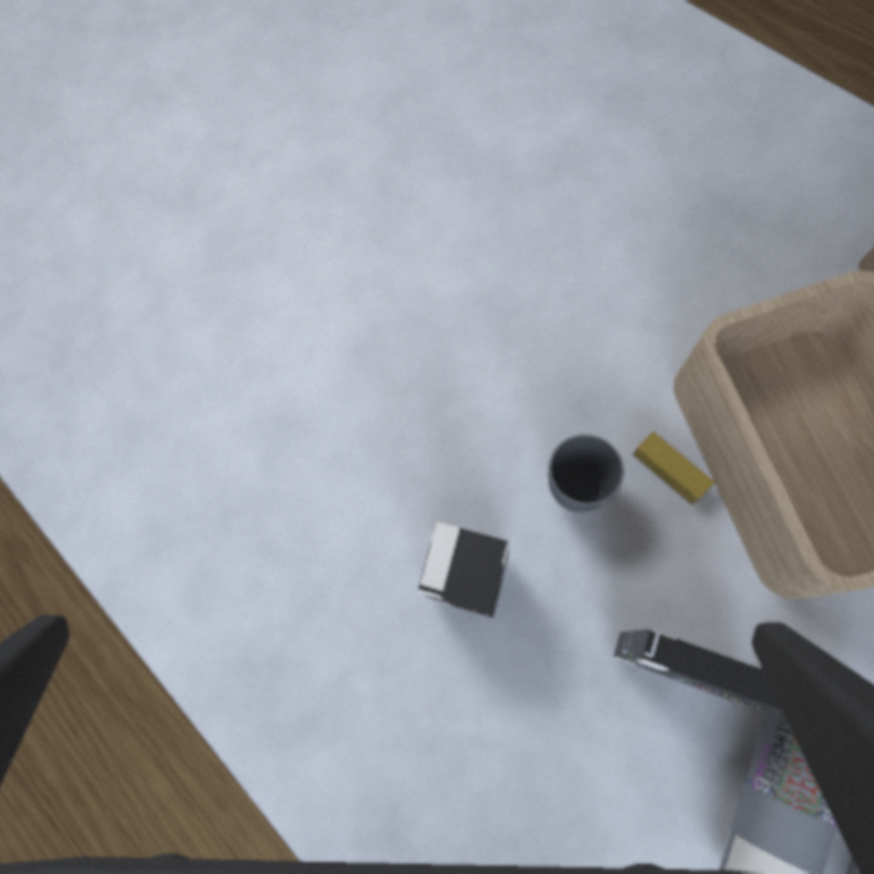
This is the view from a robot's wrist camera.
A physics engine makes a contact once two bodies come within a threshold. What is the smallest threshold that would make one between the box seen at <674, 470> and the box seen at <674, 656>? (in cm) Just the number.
10.9
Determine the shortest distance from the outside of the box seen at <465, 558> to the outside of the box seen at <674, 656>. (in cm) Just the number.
9.0
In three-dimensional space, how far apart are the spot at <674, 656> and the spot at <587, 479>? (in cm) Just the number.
17.2
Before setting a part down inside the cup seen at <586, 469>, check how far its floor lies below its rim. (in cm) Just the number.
6.4
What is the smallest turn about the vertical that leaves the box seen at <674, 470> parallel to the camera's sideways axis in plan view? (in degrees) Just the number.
45
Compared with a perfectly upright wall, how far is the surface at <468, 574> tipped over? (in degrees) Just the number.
90
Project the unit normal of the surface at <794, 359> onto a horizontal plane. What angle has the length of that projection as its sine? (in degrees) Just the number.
0
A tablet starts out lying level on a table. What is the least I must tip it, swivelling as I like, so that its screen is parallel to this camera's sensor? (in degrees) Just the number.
17
